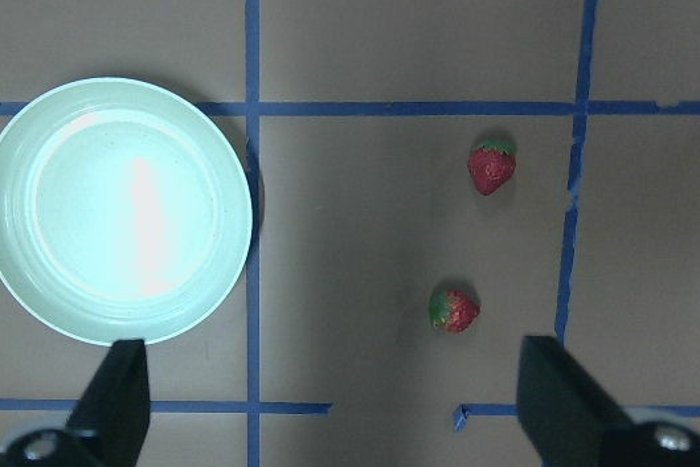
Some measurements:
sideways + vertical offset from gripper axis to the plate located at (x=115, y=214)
left: 14.7 centimeters, down: 3.1 centimeters
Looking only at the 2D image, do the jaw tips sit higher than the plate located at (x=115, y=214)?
no
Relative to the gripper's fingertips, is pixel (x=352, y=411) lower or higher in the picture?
lower
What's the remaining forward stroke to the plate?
30.3 centimeters
